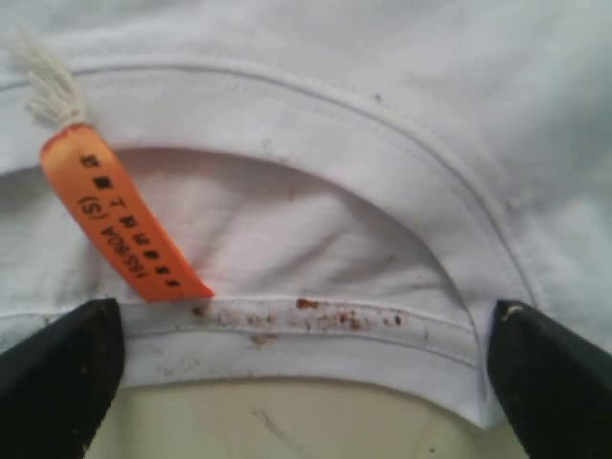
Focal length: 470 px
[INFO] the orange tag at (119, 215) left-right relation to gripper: left
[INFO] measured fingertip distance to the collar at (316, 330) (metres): 0.004
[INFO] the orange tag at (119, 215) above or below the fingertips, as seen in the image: above
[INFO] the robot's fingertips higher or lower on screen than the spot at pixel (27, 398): higher
